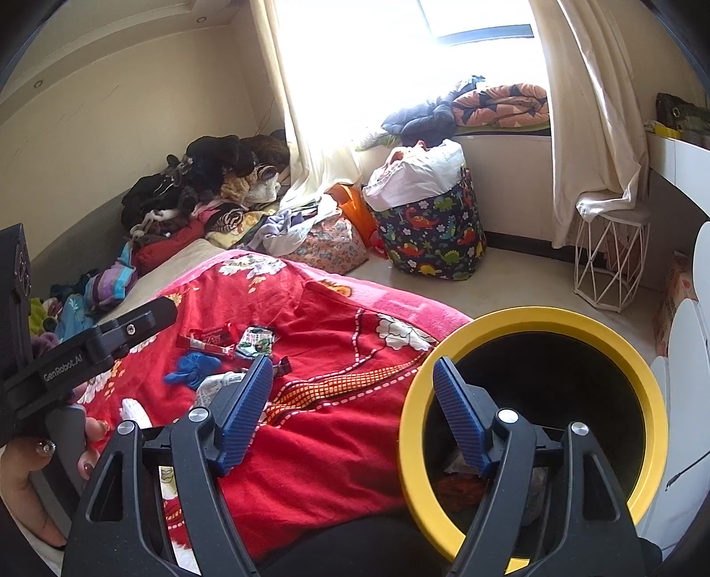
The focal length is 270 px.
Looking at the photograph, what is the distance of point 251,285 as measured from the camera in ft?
1.735

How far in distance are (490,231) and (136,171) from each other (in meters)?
2.704

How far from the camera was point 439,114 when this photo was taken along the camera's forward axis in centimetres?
110.7

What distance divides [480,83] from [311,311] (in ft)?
4.707

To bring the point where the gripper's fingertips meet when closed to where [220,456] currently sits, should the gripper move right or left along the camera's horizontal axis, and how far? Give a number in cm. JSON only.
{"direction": "left", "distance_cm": 3.9}

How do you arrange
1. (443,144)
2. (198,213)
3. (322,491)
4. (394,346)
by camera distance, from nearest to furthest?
(322,491)
(394,346)
(443,144)
(198,213)

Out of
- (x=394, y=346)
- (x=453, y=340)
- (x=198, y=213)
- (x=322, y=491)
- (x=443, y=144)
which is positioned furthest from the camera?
(x=198, y=213)

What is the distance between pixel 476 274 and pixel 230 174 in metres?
1.568

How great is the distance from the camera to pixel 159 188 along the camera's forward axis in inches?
55.36

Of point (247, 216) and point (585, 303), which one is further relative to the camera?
point (247, 216)

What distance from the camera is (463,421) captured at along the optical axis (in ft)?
0.256

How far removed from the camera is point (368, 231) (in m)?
1.707

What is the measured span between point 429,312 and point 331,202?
1.330m

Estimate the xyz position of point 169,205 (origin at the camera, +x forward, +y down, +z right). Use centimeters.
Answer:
(141.1, -55.7, -119.6)

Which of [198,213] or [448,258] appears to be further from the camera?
[198,213]

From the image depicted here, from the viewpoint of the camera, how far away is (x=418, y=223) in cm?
111.0

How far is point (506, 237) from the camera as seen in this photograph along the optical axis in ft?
4.208

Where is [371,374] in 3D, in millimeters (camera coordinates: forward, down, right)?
(281, 88, 19)

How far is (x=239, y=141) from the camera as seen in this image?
1483 millimetres

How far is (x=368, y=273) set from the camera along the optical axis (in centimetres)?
152.1

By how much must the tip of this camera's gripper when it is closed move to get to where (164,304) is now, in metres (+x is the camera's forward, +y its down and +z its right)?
(0.002, -0.029, -0.111)

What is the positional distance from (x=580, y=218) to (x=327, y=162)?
1507 mm

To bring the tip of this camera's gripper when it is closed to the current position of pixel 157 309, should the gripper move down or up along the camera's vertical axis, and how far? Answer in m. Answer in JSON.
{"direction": "up", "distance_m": 0.026}

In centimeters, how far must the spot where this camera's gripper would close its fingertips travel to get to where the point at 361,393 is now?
15.2

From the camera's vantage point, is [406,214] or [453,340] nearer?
[453,340]

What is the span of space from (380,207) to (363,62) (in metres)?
1.180

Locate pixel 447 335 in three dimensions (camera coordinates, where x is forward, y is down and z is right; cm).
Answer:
(33.4, 5.7, 12.1)
